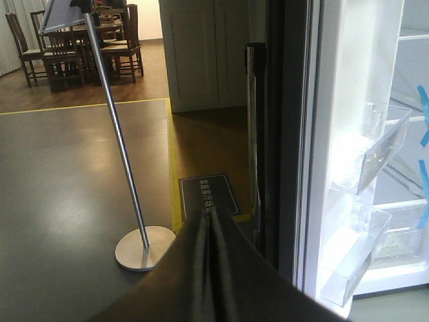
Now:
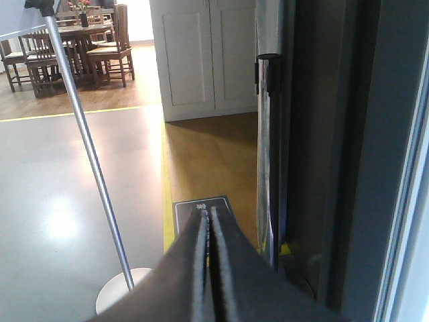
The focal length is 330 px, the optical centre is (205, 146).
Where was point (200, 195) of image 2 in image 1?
[203, 173]
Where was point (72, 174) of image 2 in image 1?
[89, 156]
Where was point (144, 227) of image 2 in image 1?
[154, 197]
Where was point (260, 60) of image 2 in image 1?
[248, 47]
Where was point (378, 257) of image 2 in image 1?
[296, 148]
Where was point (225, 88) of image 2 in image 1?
[228, 82]
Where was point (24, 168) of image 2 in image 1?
[46, 151]
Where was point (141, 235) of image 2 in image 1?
[151, 203]
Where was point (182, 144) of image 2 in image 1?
[188, 132]
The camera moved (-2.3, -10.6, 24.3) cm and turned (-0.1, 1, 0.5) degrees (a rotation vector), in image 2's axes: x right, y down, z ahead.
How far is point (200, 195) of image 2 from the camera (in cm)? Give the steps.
Same point in image 1: (203, 173)
Lens distortion: small
Corrected for the turn = (203, 173) rotated by (0.1, -1, -0.5) degrees = (197, 172)
Parallax in y = 172 − 195 = -23 px
Pixels from centre = 172 − 146 = 26 px
Depth = (focal length × move down − pixels from centre × move ahead) ÷ parallax = (330 × (-10.6) − 26 × 24.3) ÷ (-23) = (-3498 − 631.8) ÷ (-23) = -4129.8 ÷ (-23) = 179.6 cm
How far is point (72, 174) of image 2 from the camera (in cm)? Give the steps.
Same point in image 1: (89, 156)
Lens distortion: small
Corrected for the turn = (89, 156) rotated by (0.1, -1, -0.5) degrees = (83, 157)
Parallax in y = 157 − 174 = -17 px
Pixels from centre = 157 − 146 = 11 px
Depth = (focal length × move down − pixels from centre × move ahead) ÷ parallax = (330 × (-10.6) − 11 × 24.3) ÷ (-17) = (-3498 − 267.3) ÷ (-17) = -3765.3 ÷ (-17) = 221.5 cm
